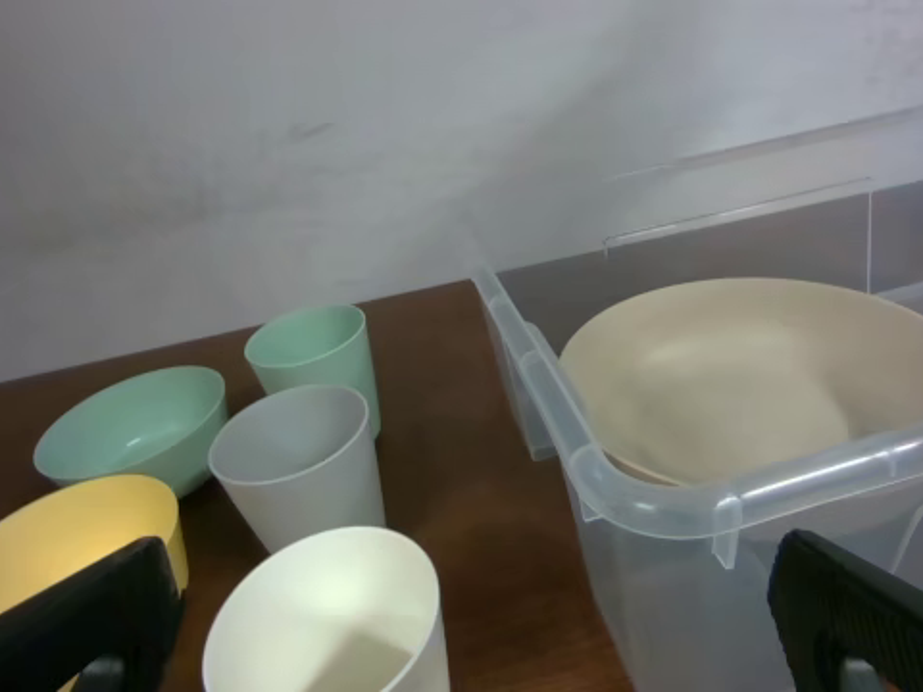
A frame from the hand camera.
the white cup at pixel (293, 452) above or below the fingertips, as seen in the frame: Above.
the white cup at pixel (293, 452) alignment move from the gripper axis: 10 cm left and 12 cm down.
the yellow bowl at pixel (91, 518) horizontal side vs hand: Left.
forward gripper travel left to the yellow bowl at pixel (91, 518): 19 cm.
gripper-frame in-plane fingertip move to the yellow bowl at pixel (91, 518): 21 cm left and 16 cm down.
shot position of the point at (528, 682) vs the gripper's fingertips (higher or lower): Lower.
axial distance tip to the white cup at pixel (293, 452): 20 cm.
